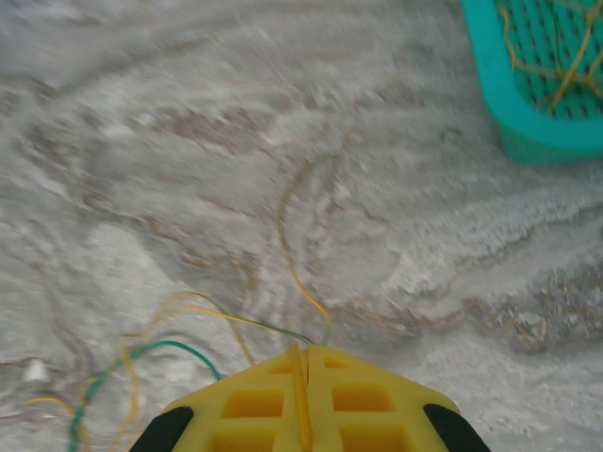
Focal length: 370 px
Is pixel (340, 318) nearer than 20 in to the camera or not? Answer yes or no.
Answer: yes
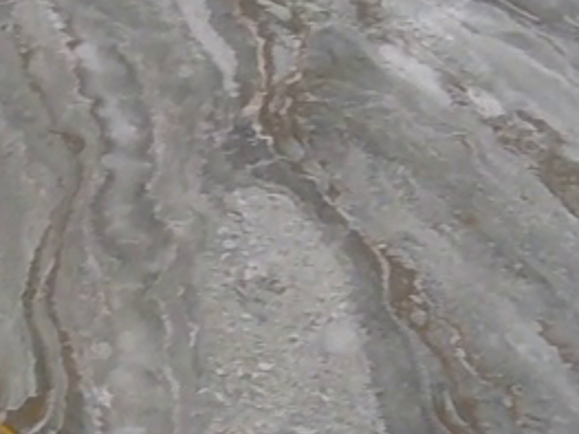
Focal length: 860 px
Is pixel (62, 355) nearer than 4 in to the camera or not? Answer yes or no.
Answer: no
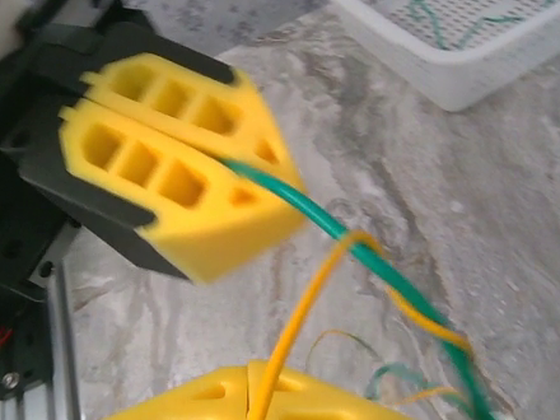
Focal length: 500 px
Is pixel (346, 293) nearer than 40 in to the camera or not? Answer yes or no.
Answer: yes
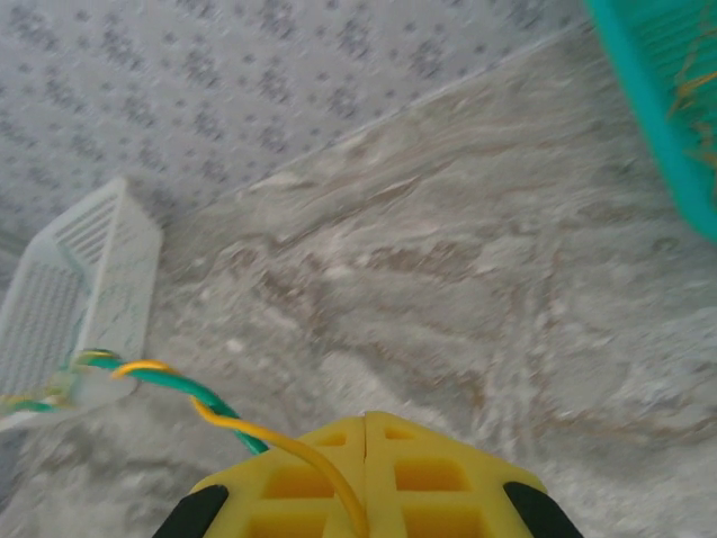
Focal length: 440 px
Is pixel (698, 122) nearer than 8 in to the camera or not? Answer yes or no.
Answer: no
